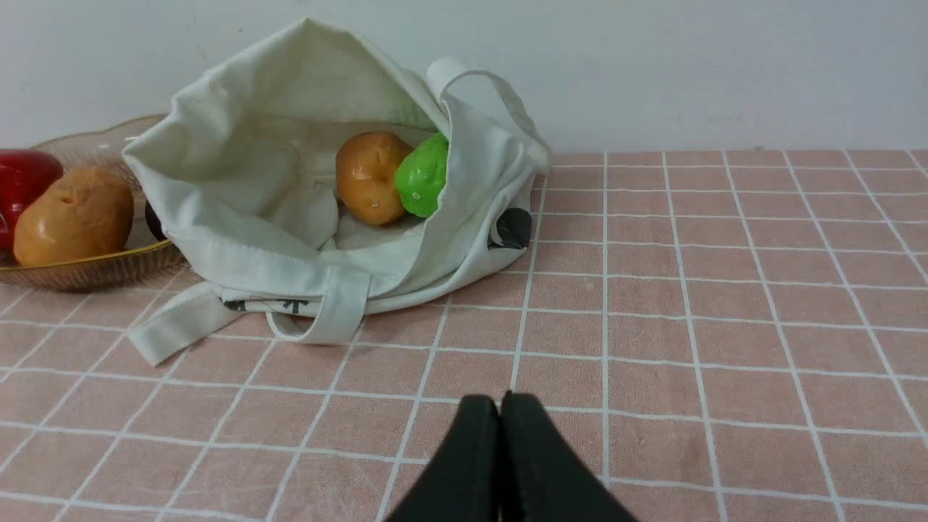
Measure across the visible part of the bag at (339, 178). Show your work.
Physical size ≈ 29.0 cm
Edge pixels: (148, 200), (550, 155)
Size in the image = √((550 - 148)² + (200 - 155)²) = 405 px
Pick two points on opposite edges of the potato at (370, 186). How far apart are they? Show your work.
Physical size ≈ 6.7 cm
Edge pixels: (366, 223), (377, 132)
Size in the image = √((377 - 366)² + (223 - 132)²) = 92 px
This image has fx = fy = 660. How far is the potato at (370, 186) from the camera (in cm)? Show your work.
Distance = focal length · physical size / size in the image = 660 · 6.7 / 92 = 48.1 cm
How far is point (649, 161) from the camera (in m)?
0.58
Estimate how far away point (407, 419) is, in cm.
34.0
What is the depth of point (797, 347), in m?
0.37
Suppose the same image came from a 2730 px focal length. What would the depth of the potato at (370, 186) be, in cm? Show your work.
Distance = focal length · physical size / size in the image = 2730 · 6.7 / 92 = 198.8 cm
